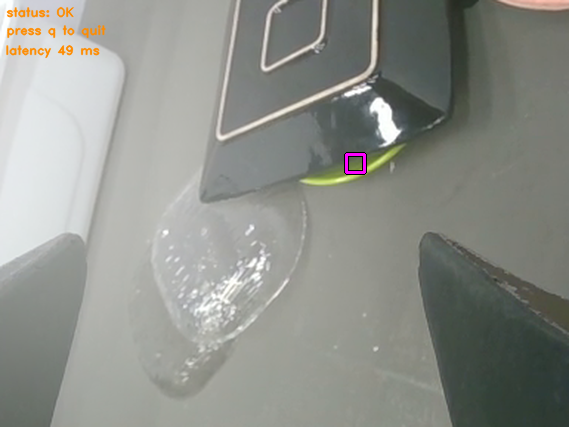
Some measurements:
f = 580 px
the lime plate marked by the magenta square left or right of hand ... Right.
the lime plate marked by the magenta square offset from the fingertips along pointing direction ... 0.142 m.
